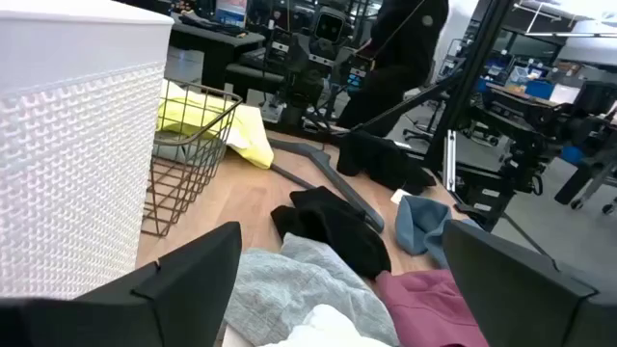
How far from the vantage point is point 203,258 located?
0.258ft

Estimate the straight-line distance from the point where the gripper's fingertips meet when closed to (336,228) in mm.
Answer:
258

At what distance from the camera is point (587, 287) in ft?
0.20

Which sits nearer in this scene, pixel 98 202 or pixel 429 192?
pixel 98 202

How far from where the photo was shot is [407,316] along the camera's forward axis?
276 millimetres

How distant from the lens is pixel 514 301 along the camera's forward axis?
7.4 centimetres

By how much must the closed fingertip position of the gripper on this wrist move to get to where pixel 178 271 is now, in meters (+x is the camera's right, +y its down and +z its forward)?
(-0.040, 0.002, -0.040)

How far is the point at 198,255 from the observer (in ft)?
0.25

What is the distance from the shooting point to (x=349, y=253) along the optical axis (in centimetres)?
35.5

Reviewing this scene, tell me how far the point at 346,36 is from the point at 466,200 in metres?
0.53

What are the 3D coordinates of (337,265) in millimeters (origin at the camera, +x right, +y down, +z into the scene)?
(28, 92, 323)

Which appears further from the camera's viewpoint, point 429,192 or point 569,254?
point 569,254

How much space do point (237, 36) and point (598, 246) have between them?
11.783 ft

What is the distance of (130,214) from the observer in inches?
8.26

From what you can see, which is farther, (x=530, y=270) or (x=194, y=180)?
(x=194, y=180)

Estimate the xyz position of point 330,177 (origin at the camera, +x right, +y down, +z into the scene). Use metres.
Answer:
(0.035, 0.002, 0.576)

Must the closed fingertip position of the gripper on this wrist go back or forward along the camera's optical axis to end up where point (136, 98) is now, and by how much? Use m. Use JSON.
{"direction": "forward", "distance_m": 0.057}

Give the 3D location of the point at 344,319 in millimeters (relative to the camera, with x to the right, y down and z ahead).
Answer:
(27, 117, 254)

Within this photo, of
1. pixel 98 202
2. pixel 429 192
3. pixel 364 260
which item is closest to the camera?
pixel 98 202

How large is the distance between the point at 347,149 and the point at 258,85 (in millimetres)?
554

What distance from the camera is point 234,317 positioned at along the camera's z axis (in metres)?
0.24

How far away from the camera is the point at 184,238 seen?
0.34m

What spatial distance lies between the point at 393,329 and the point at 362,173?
0.40 metres

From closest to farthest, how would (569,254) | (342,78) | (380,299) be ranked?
(380,299), (342,78), (569,254)

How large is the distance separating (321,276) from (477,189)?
26.46 inches

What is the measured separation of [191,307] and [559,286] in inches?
3.11

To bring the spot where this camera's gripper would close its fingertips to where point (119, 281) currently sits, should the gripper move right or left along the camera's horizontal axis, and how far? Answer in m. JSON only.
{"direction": "left", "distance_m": 0.050}
